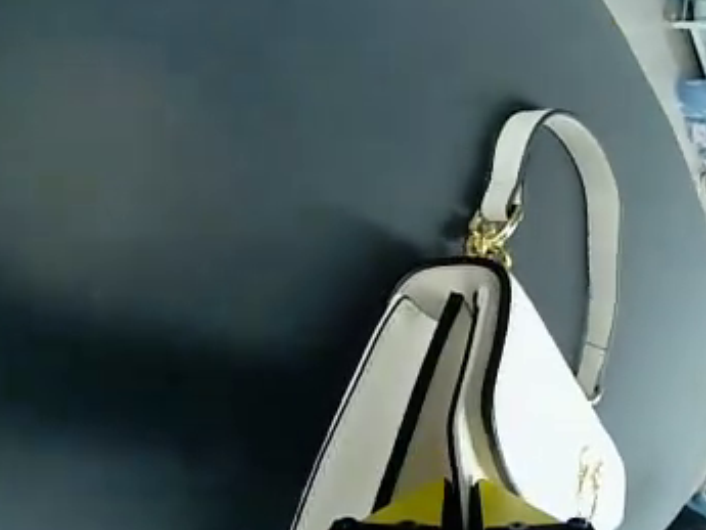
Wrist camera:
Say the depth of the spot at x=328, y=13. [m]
approx. 0.124 m
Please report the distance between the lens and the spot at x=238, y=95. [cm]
approx. 11.5 cm
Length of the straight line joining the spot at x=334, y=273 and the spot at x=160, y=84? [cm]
approx. 8.1 cm
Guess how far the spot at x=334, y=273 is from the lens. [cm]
approx. 14.2 cm
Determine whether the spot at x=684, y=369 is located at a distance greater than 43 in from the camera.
no
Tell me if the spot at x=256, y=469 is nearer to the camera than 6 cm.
no
